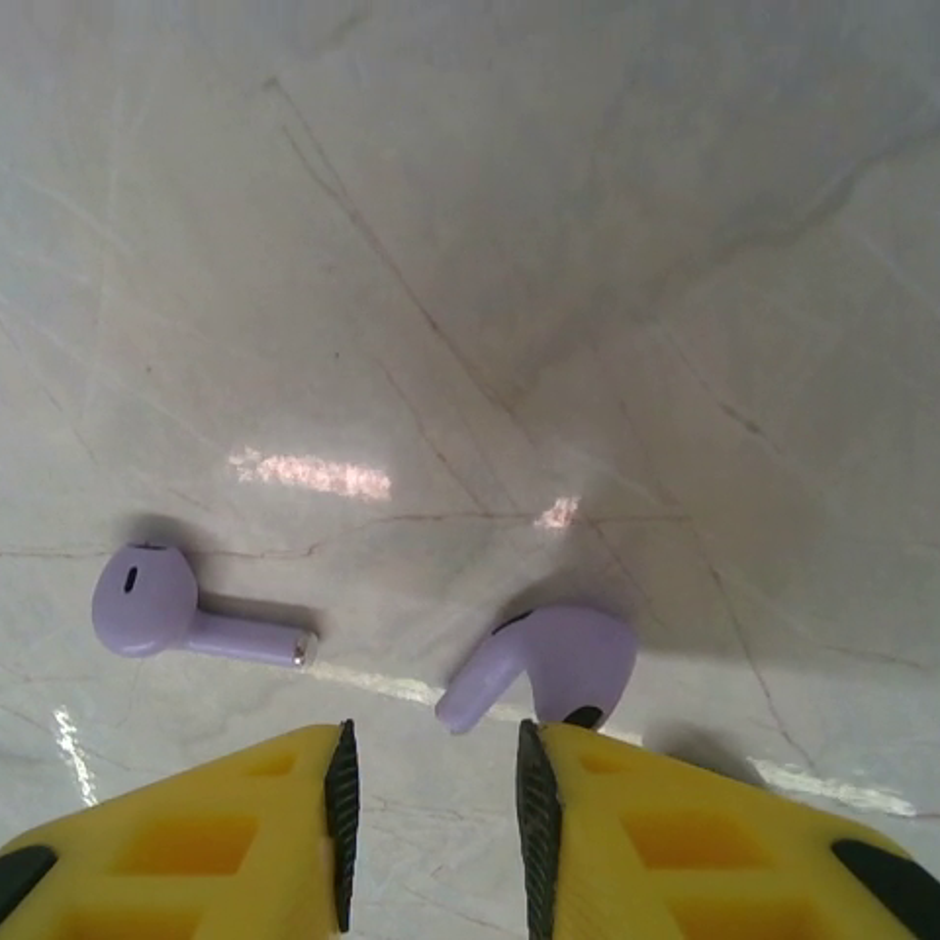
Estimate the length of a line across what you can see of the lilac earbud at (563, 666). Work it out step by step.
Actual size ~ 2.4 cm
Endpoints: (459, 671), (633, 664)
Size in pixels = sqrt((633 - 459)**2 + (671 - 664)**2) = 174 px
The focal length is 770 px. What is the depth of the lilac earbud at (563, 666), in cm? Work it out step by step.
Depth = focal length * actual size / size in pixels = 770 * 2.4 / 174 = 10.6 cm
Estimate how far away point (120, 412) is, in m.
0.104
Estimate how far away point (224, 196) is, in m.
0.085
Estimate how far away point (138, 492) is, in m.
0.111
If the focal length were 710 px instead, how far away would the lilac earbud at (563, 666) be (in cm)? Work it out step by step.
Depth = focal length * actual size / size in pixels = 710 * 2.4 / 174 = 9.8 cm
